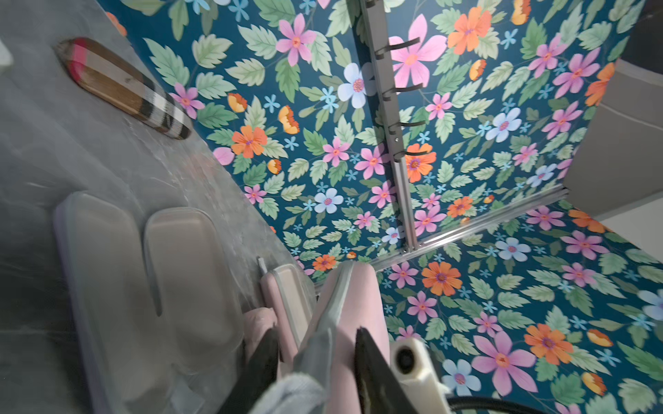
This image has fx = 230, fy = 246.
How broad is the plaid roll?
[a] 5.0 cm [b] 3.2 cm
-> a
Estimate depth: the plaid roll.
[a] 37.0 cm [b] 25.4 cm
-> b
